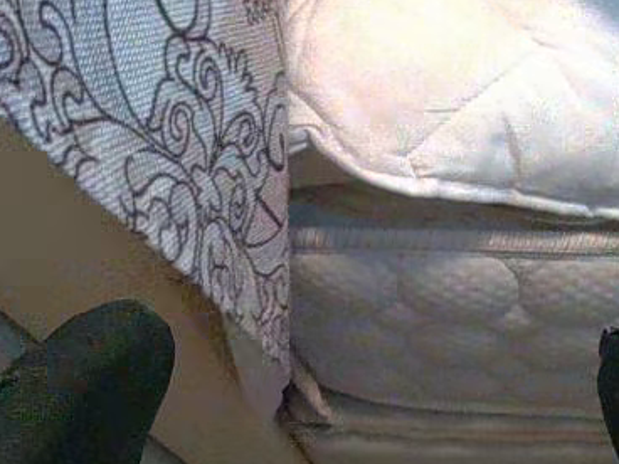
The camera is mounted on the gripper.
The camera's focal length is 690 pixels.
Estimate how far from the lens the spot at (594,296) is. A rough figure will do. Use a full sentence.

Relative to the camera, the spot at (594,296) sits at a depth of 37 centimetres.

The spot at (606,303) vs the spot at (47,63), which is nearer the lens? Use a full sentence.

Of the two, the spot at (606,303) and the spot at (47,63), the one nearest the camera is the spot at (47,63).

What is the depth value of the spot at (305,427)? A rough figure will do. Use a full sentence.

The image puts the spot at (305,427) at a depth of 56 centimetres.

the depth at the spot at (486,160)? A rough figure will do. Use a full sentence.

The spot at (486,160) has a depth from the camera of 33 centimetres.

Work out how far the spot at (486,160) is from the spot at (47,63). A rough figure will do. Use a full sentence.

Measured in 3D, the distance from the spot at (486,160) to the spot at (47,63) is 22 centimetres.

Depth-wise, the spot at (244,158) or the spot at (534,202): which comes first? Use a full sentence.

Between the spot at (244,158) and the spot at (534,202), the one more in the foreground is the spot at (244,158).

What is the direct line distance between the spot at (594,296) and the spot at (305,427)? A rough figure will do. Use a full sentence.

A straight line from the spot at (594,296) to the spot at (305,427) would be 27 centimetres long.

